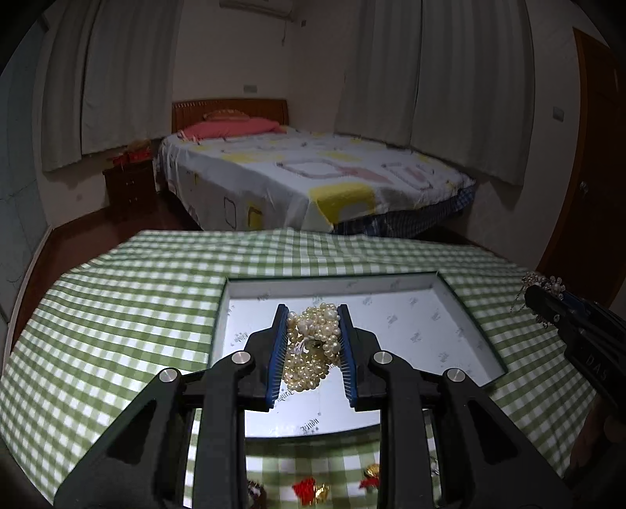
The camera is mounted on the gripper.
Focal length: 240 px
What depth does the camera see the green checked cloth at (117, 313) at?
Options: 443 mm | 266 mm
266 mm

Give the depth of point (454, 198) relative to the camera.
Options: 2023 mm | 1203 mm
1203 mm

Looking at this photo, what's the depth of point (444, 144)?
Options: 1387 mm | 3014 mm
1387 mm

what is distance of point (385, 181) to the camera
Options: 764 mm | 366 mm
764 mm

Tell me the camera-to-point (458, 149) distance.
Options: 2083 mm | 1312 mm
1312 mm

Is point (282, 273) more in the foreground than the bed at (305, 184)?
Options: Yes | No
Yes

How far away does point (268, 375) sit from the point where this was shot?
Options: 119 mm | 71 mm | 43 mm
71 mm

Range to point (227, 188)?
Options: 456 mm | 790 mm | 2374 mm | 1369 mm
790 mm

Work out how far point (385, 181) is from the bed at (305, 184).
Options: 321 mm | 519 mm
321 mm

